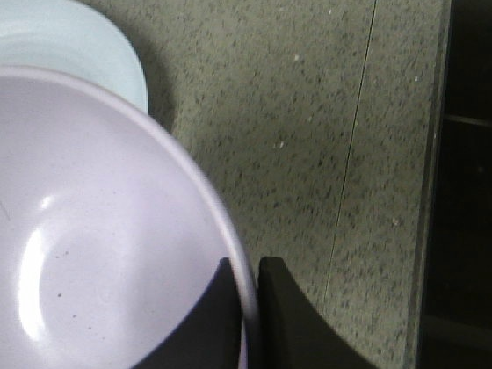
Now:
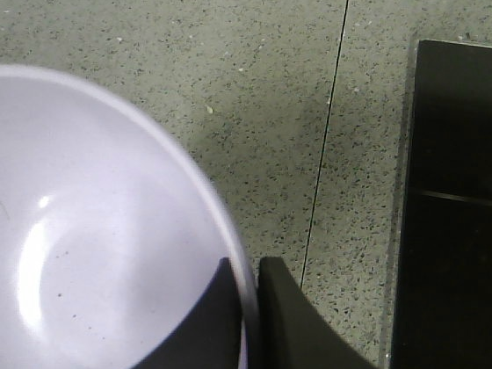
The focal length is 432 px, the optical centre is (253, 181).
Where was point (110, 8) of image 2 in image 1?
out of view
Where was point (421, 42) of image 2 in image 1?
out of view
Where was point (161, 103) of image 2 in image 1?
out of view
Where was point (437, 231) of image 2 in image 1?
[478, 42]
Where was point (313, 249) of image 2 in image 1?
[371, 58]
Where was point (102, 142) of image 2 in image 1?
moved
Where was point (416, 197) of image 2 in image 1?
[461, 18]
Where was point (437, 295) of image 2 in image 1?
[479, 88]
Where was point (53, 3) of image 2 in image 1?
out of view
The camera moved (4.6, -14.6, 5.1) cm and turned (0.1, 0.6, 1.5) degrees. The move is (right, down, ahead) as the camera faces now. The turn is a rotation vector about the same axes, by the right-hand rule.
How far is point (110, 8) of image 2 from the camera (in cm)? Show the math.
Same point in image 1: out of view, so can't triangulate
Depth by eye ~ 38.2 cm
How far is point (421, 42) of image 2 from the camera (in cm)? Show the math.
Same point in image 1: out of view, so can't triangulate
Depth by eye ~ 34.8 cm
